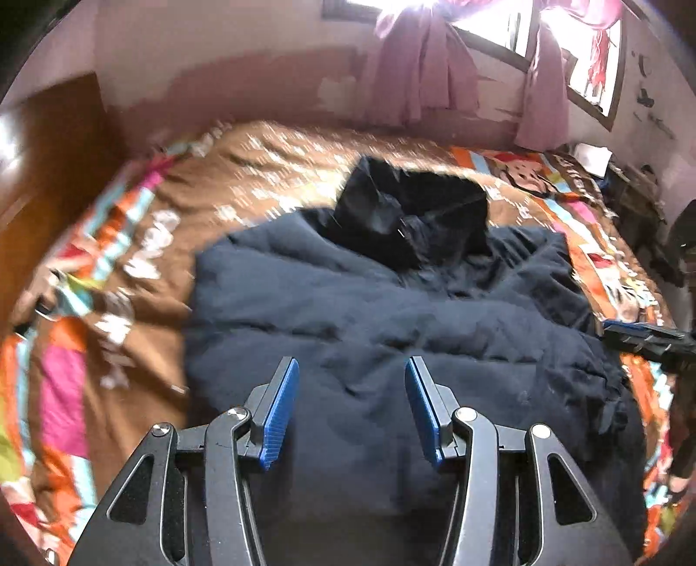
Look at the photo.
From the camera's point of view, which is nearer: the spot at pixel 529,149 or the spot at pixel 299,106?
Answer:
The spot at pixel 299,106
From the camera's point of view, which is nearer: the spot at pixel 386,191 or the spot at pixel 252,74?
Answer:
The spot at pixel 386,191
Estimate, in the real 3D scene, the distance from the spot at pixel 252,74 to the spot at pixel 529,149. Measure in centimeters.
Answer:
118.6 centimeters
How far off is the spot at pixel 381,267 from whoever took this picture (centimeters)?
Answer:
30.1 centimeters
